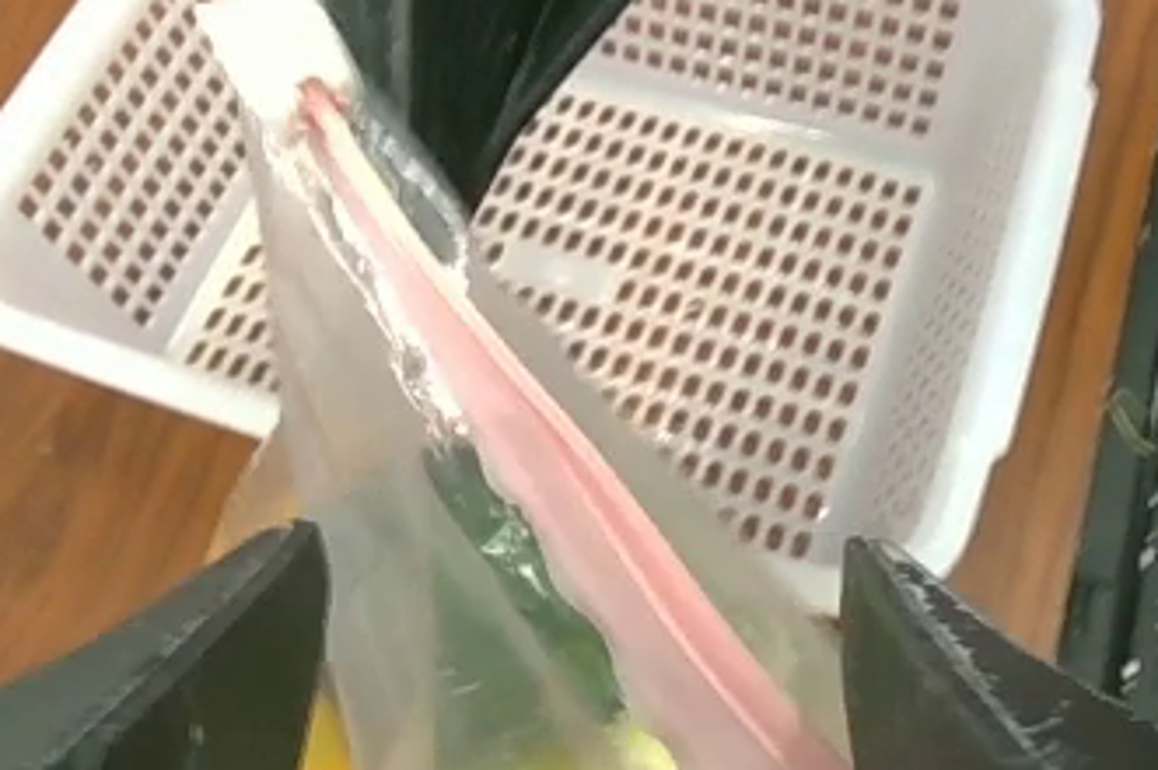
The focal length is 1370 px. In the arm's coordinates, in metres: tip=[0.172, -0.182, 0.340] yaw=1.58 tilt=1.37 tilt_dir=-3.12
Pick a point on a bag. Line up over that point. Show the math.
Bag: at (596, 726)
Spot straight below the gripper: (576, 561)
Gap right in the picture ~ 0.001 m
Gap up in the picture ~ -0.015 m
Picture right, in the arm's axes = (cos(yaw), sin(yaw)) = (cos(1.58), sin(1.58)) = (-0.009, 1.000)
Picture up, in the arm's axes = (-sin(yaw), cos(yaw)) = (-1.000, -0.009)
Move = gap right * picture right + gap up * picture up = 0.001 * (-0.009, 1.000) + (-0.015) * (-1.000, -0.009) = (0.015, 0.001) m
New position = tip + move = (0.172, -0.182) + (0.015, 0.001) = (0.187, -0.181) m
Distance to move = sqrt(0.015**2 + 0.001**2) = 0.015 m
Lined up before moving (within 0.02 m)? 0.015 < 0.02, so yes
